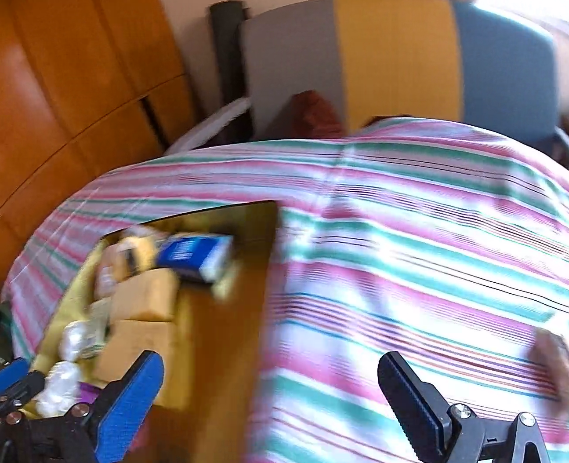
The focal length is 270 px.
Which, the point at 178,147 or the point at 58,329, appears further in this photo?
the point at 178,147

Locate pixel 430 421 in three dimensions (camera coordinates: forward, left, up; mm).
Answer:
(58, -46, -55)

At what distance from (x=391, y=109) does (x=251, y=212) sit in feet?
2.340

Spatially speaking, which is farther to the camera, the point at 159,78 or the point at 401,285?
the point at 159,78

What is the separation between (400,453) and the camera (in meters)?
0.123

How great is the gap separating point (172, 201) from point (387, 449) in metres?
0.449

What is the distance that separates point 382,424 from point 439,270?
154mm

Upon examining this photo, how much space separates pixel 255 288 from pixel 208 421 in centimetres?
13.2

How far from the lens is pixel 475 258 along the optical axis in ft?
0.760

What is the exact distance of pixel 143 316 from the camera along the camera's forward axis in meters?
0.209

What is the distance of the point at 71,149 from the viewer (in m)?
0.758

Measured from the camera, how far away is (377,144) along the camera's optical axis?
1.283 ft

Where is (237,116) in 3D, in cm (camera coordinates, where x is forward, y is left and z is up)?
(92.4, 16.5, 43.1)

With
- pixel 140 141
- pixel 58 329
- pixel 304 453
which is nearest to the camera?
pixel 304 453

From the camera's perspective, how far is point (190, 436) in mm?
157

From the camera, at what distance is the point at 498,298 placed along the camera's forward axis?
0.636 ft

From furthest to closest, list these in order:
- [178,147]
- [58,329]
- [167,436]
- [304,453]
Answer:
[178,147] → [58,329] → [167,436] → [304,453]

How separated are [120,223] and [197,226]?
0.795 feet

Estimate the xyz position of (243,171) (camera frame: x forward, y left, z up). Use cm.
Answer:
(44.0, 6.7, 10.1)

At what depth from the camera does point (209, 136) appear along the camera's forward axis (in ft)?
2.636

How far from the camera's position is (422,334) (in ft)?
0.616

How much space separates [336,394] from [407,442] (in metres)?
0.066
